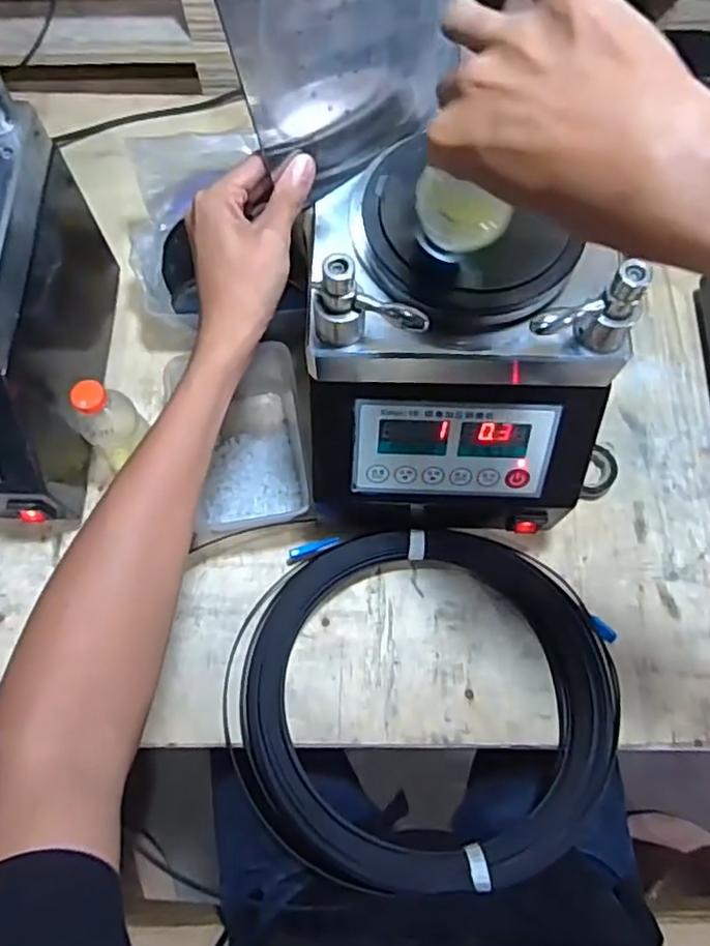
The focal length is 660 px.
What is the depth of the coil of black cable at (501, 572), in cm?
57.3
